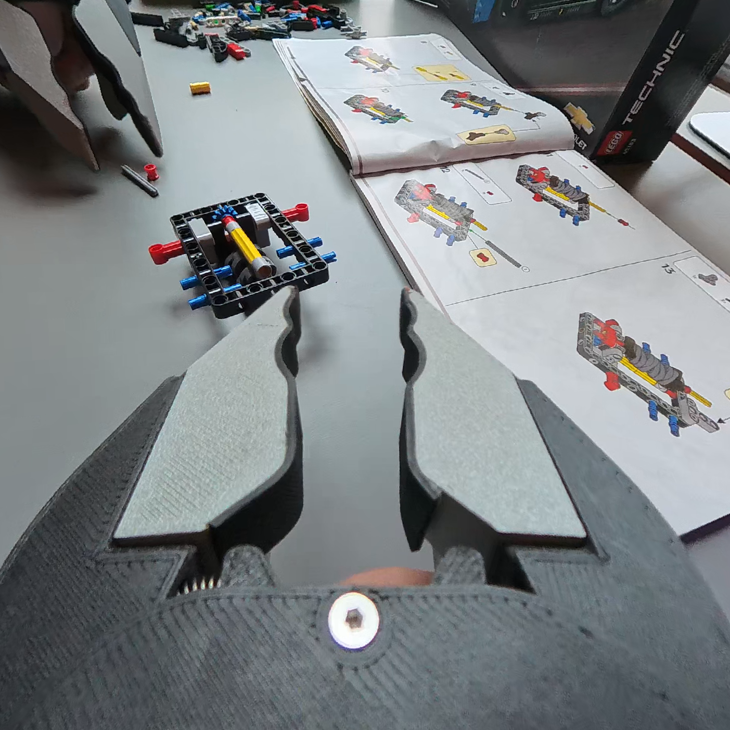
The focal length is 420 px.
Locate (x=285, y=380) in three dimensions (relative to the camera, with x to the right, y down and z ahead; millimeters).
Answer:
(-18, 3, 95)

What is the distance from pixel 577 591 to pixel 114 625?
0.198ft

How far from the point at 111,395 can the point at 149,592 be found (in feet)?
0.513

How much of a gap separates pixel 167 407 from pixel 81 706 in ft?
0.163

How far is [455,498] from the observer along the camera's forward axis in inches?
2.78

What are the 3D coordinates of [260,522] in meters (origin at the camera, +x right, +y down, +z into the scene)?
(-0.017, 0.025, 0.071)

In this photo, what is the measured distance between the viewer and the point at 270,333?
10.8 cm

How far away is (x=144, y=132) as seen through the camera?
26.8 cm

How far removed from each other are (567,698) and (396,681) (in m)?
0.018

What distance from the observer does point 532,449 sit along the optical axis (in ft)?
0.262

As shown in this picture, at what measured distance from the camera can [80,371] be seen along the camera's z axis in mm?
192

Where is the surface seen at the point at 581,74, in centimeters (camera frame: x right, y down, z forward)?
(17.0, -23.2, 32.2)

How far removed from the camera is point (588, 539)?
0.067 m

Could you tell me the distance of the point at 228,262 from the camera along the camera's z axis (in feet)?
0.713

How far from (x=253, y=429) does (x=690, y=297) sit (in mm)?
276

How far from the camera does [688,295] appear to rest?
252 millimetres

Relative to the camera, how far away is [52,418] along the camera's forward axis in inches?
7.04

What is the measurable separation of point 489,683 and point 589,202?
0.324 meters
